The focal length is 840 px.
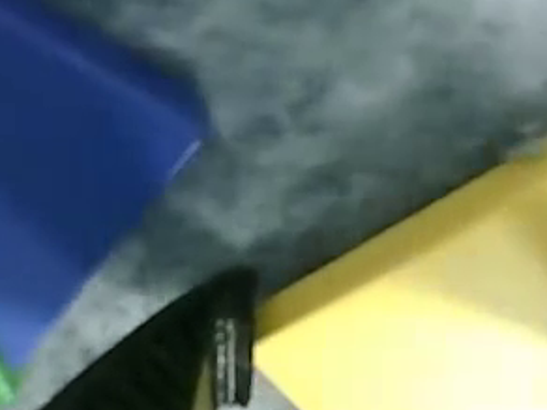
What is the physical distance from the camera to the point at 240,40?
0.10m

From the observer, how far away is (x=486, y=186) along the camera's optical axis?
106 millimetres

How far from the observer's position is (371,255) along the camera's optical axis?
0.11 metres

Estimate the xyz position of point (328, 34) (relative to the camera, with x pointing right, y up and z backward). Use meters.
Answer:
(0.007, 0.021, -0.102)

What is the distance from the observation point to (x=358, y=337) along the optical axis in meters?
0.11

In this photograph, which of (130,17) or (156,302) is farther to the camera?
(156,302)

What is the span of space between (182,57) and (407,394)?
5.7 cm

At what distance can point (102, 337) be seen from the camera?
0.13 m

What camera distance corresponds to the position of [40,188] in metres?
0.11

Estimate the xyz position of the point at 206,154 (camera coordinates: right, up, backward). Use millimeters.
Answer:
(-9, 7, -113)

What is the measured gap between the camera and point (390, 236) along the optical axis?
0.366 ft

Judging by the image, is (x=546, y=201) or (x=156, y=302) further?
(x=156, y=302)

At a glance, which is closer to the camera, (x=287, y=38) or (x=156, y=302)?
(x=287, y=38)

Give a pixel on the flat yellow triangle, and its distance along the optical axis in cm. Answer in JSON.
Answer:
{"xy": [501, 289], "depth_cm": 10.9}

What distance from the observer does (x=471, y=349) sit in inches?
4.54

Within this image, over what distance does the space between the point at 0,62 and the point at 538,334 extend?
7.6cm

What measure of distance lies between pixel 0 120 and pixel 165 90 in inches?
0.75

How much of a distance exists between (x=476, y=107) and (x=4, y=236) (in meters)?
0.06
